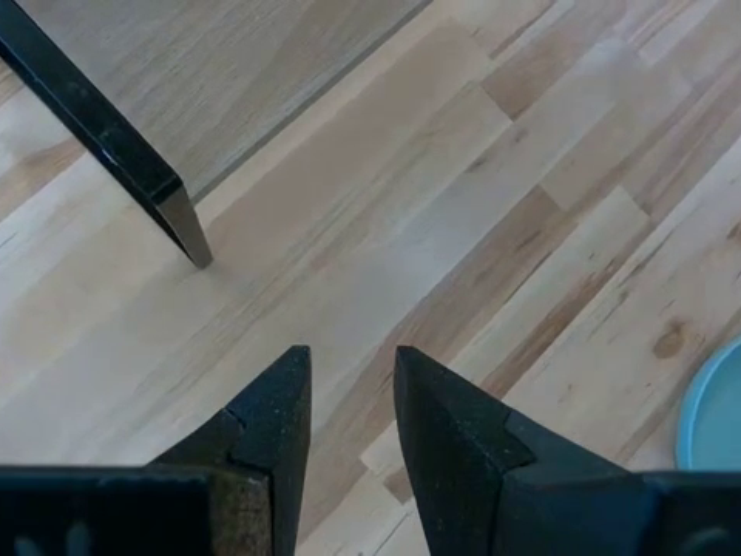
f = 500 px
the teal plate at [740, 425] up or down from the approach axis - down
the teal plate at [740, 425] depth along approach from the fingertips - 0.213 m
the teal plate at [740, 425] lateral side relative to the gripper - right
